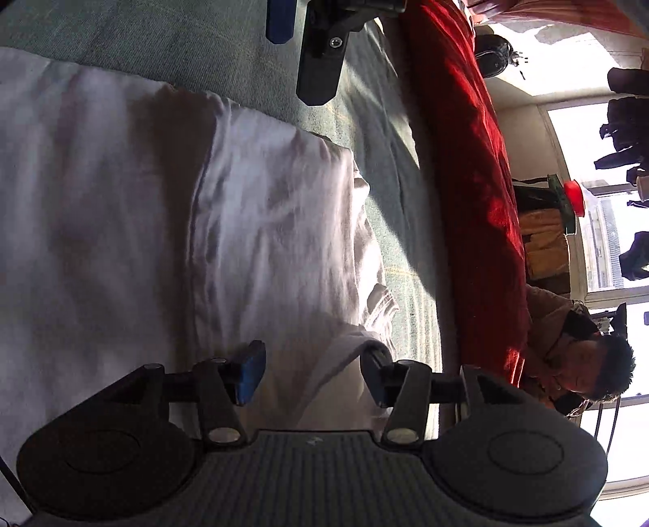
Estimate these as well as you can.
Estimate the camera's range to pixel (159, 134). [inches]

5.2in

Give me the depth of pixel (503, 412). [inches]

2.3in

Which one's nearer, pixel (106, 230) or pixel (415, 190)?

Pixel (106, 230)

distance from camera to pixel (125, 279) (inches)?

4.6in

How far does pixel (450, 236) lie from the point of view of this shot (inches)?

19.8in

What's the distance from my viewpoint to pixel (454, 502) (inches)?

1.4in

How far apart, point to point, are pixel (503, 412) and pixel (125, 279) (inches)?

5.7in

